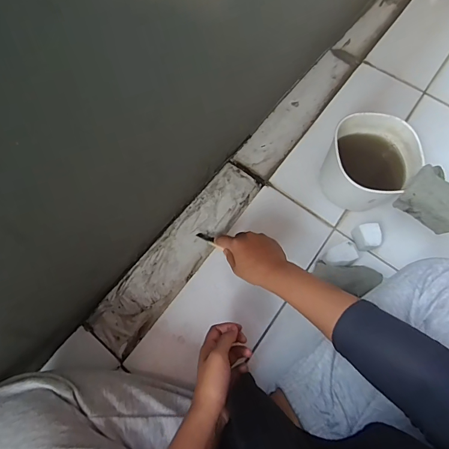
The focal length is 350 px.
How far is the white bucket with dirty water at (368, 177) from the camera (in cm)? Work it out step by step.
Edge pixels: (322, 163), (425, 163)
Real span ≈ 18.3 cm
Span in the image = 425 - 322 = 103 px
Depth = focal length * real span / span in the image = 350 * 18.3 / 103 = 62.2 cm
